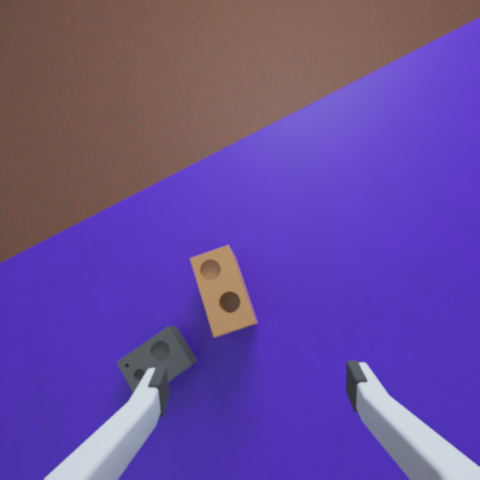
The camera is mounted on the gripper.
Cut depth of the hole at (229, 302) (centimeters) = 2.3
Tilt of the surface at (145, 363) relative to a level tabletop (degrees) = 0
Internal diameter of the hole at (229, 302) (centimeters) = 2.1
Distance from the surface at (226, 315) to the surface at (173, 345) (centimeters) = 8.0
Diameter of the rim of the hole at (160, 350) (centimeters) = 2.1
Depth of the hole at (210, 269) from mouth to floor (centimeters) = 0.7
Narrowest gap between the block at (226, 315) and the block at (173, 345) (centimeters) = 4.1
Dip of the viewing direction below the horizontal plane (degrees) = 76
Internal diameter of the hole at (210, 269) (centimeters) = 2.1
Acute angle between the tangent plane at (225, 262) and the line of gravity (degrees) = 90
